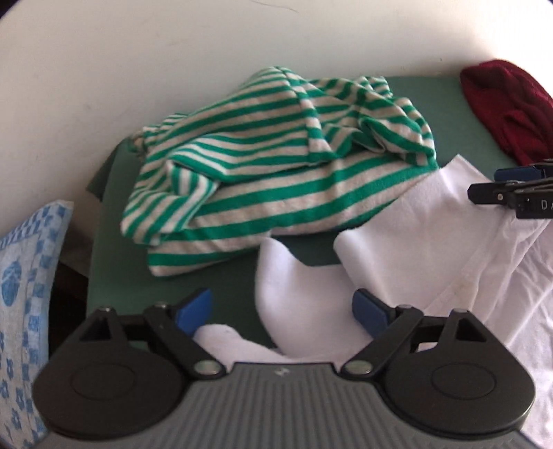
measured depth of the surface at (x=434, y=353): 6.0 cm
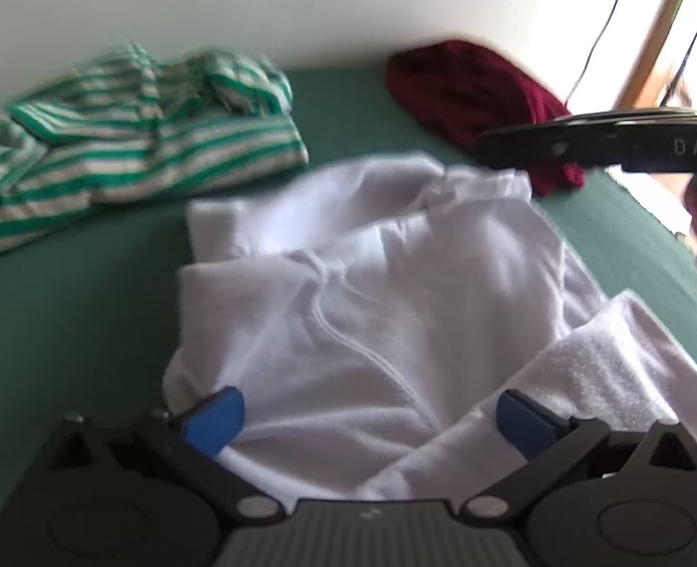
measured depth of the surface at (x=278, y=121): 26.5 cm
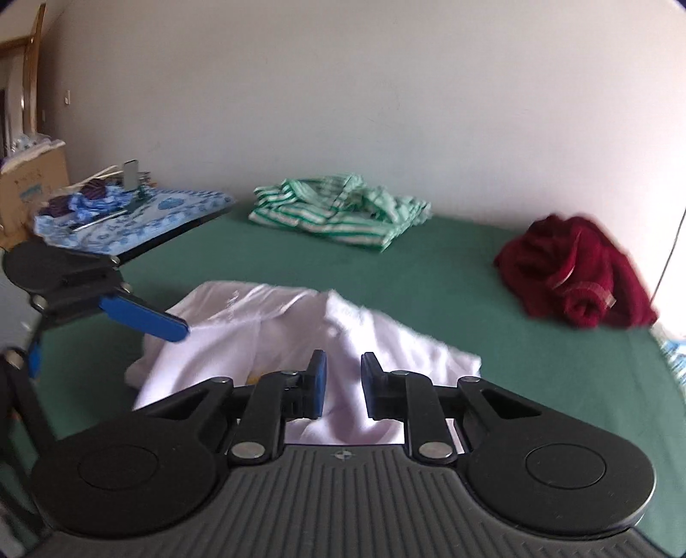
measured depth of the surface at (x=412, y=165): 62.4 cm
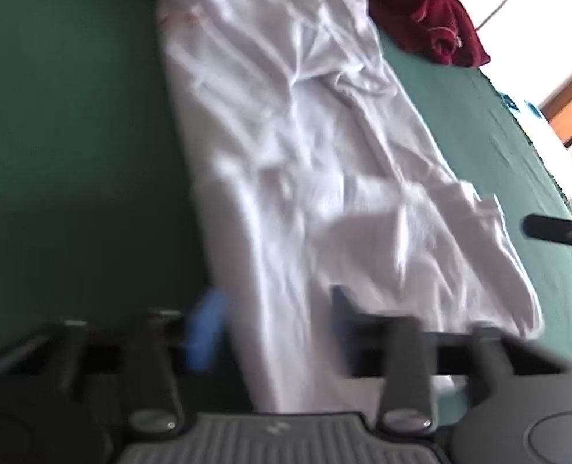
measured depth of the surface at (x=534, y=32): 103.6 cm
